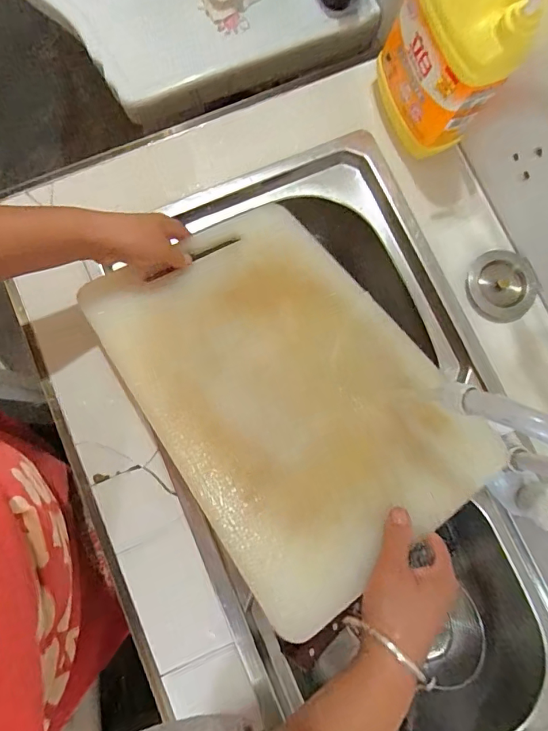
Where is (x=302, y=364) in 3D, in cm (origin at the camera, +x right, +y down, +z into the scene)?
(2.8, -0.3, 47.4)

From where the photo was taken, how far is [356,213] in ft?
1.966

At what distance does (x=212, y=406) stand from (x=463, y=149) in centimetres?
44.5

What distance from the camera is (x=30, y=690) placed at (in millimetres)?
235

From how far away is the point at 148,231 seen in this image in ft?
1.445

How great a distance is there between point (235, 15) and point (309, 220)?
12.39 inches

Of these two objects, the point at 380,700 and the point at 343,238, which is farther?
the point at 343,238

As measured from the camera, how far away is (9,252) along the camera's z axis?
1.240 ft

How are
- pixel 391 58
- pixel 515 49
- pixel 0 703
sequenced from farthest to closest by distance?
pixel 391 58, pixel 515 49, pixel 0 703

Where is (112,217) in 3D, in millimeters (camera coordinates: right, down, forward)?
(-153, -140, 420)

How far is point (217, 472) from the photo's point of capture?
0.417 m

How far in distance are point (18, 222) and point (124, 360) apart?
0.153 m

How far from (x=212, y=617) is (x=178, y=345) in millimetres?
306

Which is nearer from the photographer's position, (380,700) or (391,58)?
(380,700)

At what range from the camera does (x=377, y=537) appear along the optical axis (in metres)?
0.408

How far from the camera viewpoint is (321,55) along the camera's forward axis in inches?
25.57

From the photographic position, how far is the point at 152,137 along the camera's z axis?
573 millimetres

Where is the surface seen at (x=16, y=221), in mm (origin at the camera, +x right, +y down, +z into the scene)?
(-216, -121, 369)

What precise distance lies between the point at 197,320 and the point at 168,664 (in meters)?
0.368

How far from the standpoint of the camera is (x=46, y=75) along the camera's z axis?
1450 millimetres

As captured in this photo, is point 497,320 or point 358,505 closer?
point 358,505

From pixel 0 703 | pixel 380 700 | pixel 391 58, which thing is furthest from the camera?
pixel 391 58

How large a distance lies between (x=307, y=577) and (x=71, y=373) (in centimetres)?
34.5
